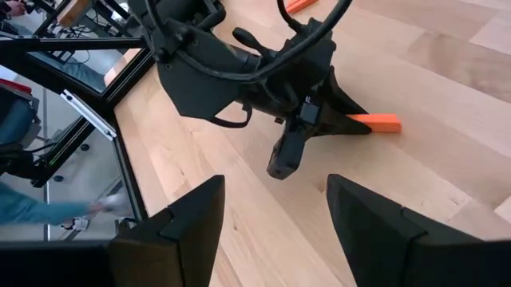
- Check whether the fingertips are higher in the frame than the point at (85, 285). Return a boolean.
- true
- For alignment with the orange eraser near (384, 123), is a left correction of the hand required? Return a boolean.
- false
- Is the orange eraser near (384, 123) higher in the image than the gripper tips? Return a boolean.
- true
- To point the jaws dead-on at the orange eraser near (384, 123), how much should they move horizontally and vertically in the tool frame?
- 13.1 centimetres to the right, then 2.4 centimetres down
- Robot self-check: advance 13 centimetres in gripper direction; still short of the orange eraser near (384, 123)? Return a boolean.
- true
